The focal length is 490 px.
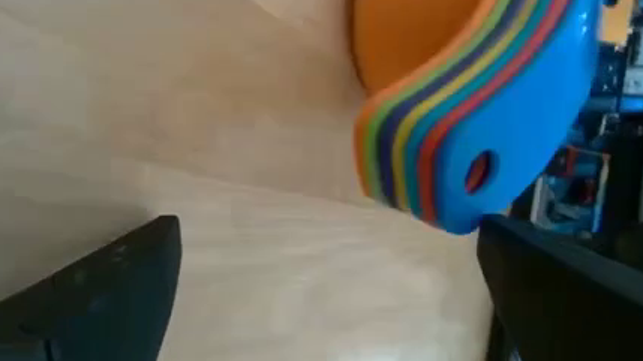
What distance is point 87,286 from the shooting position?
2.77 inches

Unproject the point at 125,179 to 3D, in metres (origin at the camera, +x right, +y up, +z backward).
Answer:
(-0.041, 0.000, -0.099)

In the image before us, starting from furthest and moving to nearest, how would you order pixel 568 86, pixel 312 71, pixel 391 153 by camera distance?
pixel 312 71
pixel 568 86
pixel 391 153

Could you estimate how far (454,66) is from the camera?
110mm

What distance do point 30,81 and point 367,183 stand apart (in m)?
0.071

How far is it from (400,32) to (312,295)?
0.318 feet

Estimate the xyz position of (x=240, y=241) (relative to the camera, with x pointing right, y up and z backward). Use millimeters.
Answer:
(-23, -17, -137)

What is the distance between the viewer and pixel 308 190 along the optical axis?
16.6 centimetres

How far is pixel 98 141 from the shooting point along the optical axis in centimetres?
9.1

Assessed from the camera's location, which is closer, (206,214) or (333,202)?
(206,214)

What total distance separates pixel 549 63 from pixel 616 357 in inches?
2.70

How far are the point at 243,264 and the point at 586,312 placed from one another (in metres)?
0.088

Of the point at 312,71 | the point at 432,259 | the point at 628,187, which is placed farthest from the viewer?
the point at 628,187

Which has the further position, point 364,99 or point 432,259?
point 432,259

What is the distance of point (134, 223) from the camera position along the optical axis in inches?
4.04

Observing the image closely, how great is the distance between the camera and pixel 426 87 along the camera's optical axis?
106 mm

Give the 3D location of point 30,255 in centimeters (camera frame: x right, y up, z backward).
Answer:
(-5.2, -1.3, -8.3)

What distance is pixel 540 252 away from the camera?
89 millimetres

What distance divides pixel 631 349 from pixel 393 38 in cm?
11.2

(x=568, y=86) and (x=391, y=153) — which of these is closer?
(x=391, y=153)

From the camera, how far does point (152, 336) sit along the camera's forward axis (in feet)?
0.297

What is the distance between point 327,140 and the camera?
0.172m

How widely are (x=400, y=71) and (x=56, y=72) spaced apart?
108mm
